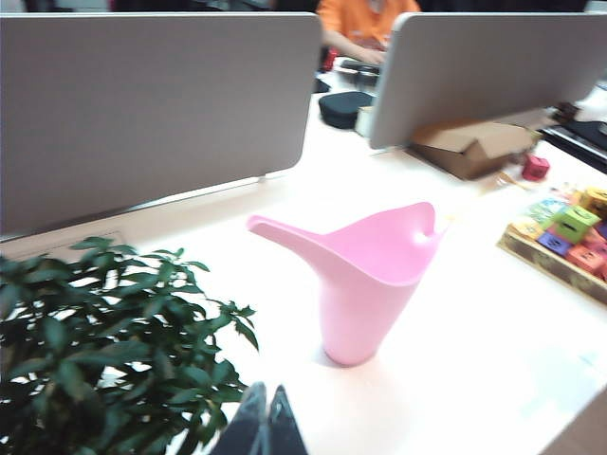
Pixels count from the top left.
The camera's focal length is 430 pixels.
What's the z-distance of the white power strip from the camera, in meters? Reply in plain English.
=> This image doesn't seem to have a white power strip in it.
Give the pixel coordinates of a cardboard box.
=> <469, 147>
